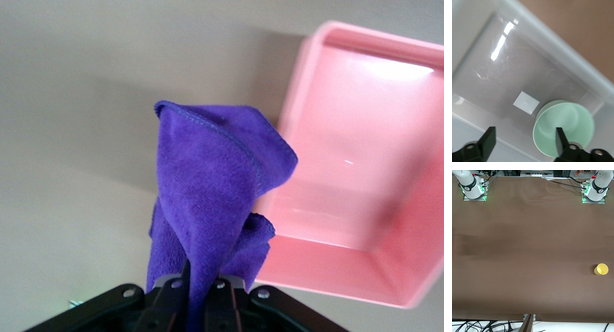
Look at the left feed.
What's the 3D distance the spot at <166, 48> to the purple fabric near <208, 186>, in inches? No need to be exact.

11 inches

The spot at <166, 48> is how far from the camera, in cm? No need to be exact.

34 centimeters

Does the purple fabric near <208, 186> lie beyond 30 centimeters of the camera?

Nope

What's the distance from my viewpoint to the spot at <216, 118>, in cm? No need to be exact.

17 centimeters

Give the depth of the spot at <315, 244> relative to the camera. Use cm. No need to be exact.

45 centimeters

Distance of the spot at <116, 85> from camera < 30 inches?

Yep

